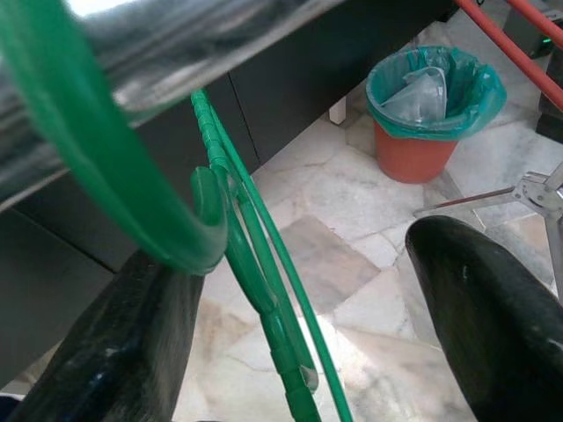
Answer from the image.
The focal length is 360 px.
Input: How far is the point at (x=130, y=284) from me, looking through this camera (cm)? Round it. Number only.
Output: 7
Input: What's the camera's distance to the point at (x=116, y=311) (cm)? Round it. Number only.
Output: 6
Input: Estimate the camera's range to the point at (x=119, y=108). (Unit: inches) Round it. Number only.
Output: 2
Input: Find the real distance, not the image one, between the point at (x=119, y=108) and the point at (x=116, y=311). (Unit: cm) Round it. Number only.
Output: 3
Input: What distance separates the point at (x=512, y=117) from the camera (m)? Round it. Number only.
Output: 1.07
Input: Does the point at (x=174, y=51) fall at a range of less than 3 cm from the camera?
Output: No
